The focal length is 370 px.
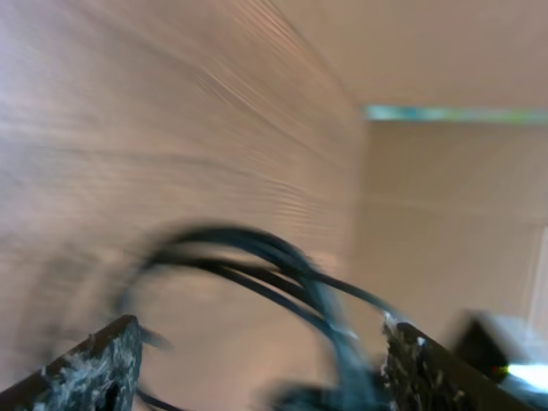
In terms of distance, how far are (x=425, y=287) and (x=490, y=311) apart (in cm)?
14.5

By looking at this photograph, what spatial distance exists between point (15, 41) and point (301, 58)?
471 millimetres

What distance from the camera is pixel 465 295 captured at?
0.864 meters

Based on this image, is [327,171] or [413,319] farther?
[413,319]

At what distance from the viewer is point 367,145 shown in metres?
1.017

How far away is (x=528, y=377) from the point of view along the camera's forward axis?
0.170 meters

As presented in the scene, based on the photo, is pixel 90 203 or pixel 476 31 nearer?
pixel 90 203

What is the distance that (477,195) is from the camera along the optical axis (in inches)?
34.54

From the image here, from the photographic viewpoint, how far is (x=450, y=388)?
0.066 m

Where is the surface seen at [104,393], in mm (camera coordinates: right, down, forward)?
(-36, 40, 78)

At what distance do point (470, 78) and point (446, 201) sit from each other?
1.027 ft

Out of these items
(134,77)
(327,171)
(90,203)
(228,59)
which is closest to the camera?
(90,203)

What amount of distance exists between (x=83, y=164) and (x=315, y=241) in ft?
1.807

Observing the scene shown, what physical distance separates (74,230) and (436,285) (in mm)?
822

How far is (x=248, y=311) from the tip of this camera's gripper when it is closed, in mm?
540

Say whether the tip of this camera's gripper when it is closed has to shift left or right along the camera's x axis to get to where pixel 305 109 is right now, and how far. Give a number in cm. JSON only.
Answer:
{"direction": "right", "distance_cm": 6.0}

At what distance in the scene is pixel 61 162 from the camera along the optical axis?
1.050ft

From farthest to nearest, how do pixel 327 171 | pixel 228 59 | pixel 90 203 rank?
pixel 327 171 → pixel 228 59 → pixel 90 203

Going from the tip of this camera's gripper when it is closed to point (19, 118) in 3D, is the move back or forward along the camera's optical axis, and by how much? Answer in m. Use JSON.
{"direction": "forward", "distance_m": 0.193}

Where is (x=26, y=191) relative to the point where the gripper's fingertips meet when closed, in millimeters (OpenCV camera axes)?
(-201, -46, 204)

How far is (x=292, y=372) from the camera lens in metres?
0.795

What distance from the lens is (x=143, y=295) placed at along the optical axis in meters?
0.419

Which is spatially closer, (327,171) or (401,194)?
(327,171)

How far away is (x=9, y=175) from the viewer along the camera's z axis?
287 mm

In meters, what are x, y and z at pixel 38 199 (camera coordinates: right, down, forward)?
(-0.198, -0.005, 0.308)

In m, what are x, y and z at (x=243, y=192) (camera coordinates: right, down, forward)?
(-0.046, -0.020, 0.559)

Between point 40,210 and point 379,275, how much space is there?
82.8 centimetres
